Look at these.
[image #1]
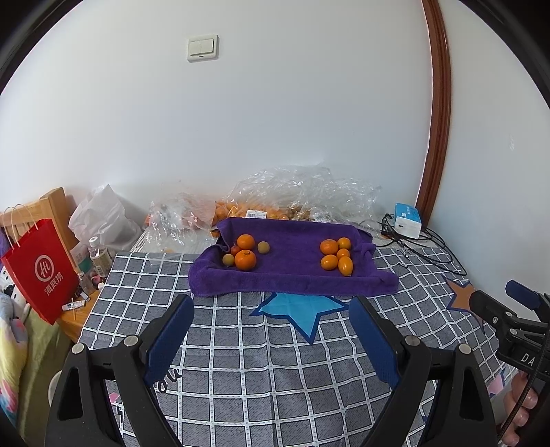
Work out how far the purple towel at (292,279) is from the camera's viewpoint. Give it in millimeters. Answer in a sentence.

The estimated depth of the purple towel at (292,279) from the camera is 356 millimetres.

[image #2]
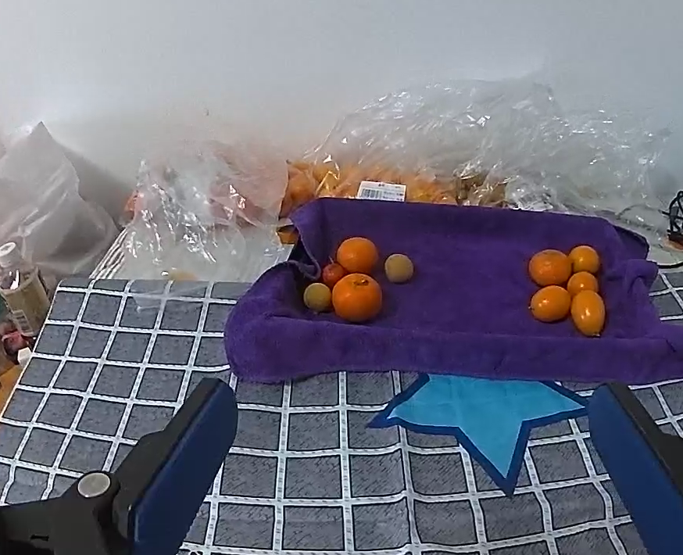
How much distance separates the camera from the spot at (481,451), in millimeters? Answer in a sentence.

The photo places the spot at (481,451) at a depth of 303 millimetres.

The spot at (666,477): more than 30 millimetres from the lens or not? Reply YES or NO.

YES

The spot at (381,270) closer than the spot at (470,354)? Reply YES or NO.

NO

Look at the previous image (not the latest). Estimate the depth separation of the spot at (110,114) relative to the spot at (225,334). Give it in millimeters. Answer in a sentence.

How much farther the spot at (110,114) is than the spot at (225,334) from the camera: 162 millimetres.

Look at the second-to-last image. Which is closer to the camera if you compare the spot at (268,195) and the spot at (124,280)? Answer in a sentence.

Comparing the spot at (268,195) with the spot at (124,280), the nearer to the camera is the spot at (124,280).

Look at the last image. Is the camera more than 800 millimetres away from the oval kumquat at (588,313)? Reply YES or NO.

NO

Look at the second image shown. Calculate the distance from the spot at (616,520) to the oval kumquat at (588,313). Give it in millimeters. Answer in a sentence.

Measured point to point, the spot at (616,520) and the oval kumquat at (588,313) are 185 millimetres apart.

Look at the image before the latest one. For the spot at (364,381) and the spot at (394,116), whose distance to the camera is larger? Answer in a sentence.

Of the spot at (364,381) and the spot at (394,116), the camera is farther from the spot at (394,116).

